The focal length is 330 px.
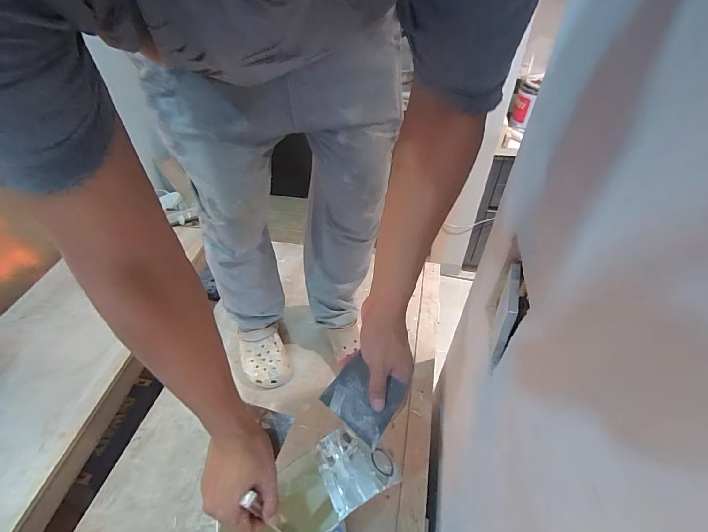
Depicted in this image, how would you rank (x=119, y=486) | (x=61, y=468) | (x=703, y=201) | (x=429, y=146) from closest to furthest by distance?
1. (x=703, y=201)
2. (x=429, y=146)
3. (x=119, y=486)
4. (x=61, y=468)

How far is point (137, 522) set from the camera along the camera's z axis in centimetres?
64.3

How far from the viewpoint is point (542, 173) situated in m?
0.36

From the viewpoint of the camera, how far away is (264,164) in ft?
1.76

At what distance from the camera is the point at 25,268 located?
134.6 centimetres

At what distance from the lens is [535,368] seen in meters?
0.32

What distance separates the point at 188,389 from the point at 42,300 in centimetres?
144.4

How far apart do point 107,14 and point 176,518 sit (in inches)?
31.82

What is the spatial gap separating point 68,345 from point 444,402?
1374 mm

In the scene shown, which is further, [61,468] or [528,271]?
[61,468]

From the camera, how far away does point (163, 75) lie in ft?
1.47

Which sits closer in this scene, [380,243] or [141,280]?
[141,280]

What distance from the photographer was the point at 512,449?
0.34 metres

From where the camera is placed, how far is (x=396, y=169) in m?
0.38

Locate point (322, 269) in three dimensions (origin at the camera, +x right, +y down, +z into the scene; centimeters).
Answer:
(-7.6, 1.0, 79.7)

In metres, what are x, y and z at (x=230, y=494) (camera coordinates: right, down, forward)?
(-0.142, 0.262, 0.382)

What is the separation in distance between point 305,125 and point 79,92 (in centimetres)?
34.5

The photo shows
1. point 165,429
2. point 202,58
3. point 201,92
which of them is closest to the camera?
point 202,58

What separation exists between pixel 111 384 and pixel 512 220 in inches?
48.85

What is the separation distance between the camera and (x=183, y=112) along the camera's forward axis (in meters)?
0.46

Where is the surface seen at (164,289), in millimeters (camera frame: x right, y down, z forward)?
(-178, 22, 311)

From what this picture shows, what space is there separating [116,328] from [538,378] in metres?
0.40

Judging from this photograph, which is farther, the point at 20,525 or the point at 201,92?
the point at 20,525
